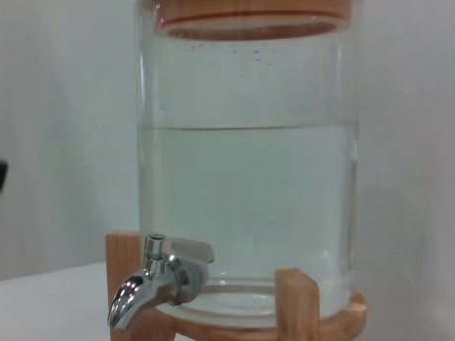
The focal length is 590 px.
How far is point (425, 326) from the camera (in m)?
0.514
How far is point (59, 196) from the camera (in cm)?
104.1
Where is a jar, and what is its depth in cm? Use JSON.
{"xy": [248, 35], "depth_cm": 35.6}
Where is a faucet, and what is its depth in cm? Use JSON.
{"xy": [170, 277], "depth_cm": 38.2}
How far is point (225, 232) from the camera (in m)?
0.378
